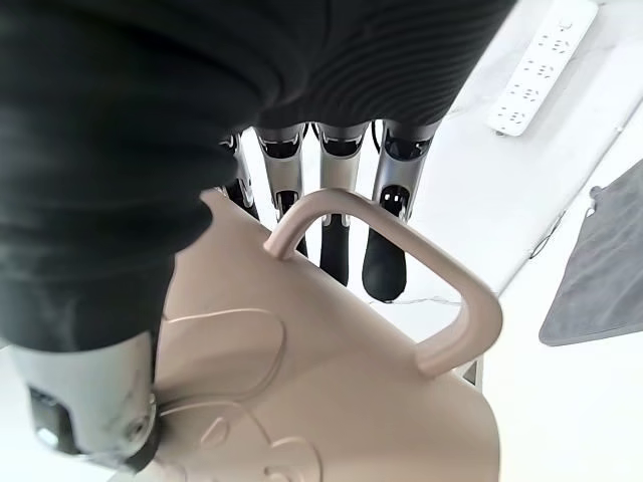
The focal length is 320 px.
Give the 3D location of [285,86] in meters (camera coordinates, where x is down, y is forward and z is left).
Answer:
(-0.032, 0.061, 0.004)

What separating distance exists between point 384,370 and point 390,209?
7.0 cm

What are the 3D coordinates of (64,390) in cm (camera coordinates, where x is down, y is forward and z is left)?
(2.6, 6.1, 4.6)

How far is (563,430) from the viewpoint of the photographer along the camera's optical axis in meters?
0.34

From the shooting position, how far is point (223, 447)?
8.9 centimetres

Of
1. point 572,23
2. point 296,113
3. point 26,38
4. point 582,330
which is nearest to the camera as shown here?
point 26,38

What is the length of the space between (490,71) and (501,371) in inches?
22.64

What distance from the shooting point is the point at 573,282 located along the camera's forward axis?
48.6 centimetres

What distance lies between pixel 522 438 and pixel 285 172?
46.2 cm

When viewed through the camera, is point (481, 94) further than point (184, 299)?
Yes

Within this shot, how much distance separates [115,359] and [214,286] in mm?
42

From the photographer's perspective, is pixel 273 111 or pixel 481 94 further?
pixel 481 94

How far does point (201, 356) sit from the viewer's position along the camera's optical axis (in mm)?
96

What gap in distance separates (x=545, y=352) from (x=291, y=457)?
1.664 ft

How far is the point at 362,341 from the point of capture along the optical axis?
10.0 centimetres

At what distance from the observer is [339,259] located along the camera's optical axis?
151 millimetres

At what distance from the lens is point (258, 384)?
3.70 inches

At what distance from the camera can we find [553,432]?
0.35m

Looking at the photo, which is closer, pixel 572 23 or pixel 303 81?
pixel 303 81

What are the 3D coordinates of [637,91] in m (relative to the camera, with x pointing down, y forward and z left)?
(-0.290, 0.545, -0.581)

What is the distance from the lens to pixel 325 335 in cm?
9.9

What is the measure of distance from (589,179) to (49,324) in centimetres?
84.6

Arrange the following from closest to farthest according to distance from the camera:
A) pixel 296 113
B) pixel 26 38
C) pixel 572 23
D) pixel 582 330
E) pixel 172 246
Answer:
1. pixel 26 38
2. pixel 172 246
3. pixel 296 113
4. pixel 582 330
5. pixel 572 23
